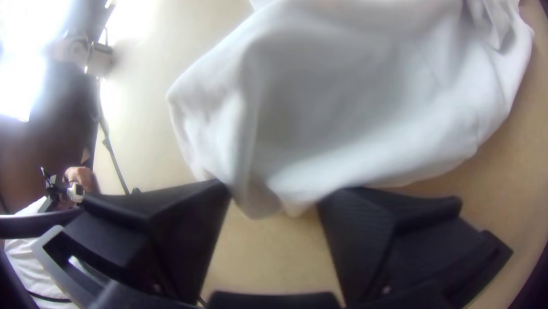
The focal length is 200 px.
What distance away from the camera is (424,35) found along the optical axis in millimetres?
88

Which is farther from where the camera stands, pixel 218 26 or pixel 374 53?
pixel 218 26

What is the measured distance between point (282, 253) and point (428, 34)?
204mm

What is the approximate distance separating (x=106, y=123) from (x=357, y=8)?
1.450ft

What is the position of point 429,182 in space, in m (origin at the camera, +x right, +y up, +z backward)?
(0.094, -0.020, -0.091)

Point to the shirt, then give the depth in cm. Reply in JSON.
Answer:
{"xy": [342, 103], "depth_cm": 10.6}

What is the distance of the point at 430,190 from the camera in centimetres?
9.2

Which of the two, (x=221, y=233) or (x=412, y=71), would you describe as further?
(x=221, y=233)

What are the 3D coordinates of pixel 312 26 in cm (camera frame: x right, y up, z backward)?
(2.4, 7.8, -10.1)

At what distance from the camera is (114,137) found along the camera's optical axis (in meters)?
0.266

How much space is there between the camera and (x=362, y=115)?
103 millimetres

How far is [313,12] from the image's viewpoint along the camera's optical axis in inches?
4.05

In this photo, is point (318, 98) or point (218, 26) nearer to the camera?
point (318, 98)

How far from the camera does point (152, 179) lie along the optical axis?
0.696 feet

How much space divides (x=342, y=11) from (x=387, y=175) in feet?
0.349

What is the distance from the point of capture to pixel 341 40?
0.324 ft

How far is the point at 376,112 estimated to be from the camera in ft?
0.328

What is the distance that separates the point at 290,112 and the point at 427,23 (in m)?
0.125
